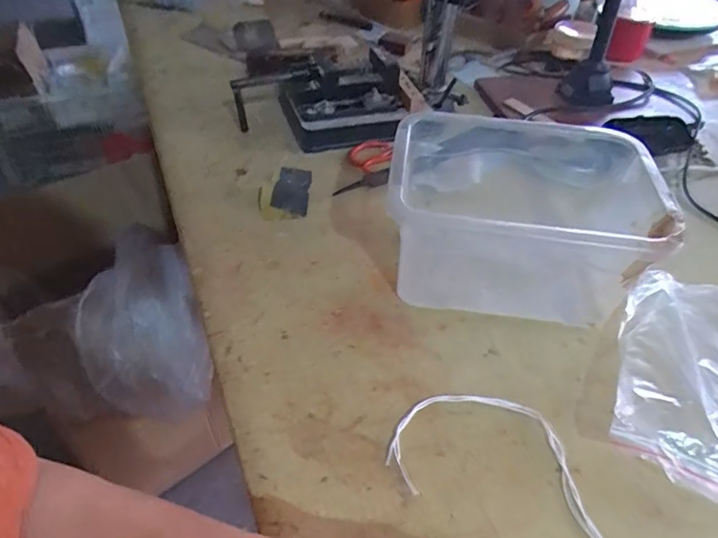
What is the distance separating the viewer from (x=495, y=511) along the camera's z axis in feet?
1.184

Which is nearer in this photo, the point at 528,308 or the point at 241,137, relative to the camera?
the point at 528,308

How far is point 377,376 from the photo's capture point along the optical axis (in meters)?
0.441

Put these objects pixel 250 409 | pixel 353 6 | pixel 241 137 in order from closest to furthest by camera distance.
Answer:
1. pixel 250 409
2. pixel 241 137
3. pixel 353 6

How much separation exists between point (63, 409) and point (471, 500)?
0.662 metres

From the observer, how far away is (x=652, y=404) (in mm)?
388

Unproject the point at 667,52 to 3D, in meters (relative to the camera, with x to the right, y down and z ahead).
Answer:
(0.641, -0.451, 1.064)

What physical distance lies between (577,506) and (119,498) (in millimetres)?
313

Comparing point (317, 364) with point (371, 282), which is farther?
point (371, 282)

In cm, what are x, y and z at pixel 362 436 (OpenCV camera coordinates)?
(0.3, 13.2, 40.1)

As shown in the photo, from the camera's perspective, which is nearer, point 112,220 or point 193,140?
point 193,140

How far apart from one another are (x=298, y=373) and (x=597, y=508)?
24.8 centimetres

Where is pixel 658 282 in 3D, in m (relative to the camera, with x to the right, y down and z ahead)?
(0.289, 0.013, 0.494)

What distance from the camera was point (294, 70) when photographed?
2.454 feet

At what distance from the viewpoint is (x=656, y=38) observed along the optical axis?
109.8 cm

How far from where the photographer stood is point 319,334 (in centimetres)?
46.9

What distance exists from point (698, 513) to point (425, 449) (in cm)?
19.9

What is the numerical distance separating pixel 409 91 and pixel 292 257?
0.346m

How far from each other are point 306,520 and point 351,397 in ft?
0.336

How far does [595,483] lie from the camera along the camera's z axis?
1.251 ft

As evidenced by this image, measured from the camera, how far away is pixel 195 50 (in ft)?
2.670

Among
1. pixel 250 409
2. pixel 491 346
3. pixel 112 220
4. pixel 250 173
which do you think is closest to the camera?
pixel 250 409

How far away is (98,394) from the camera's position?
0.752 metres
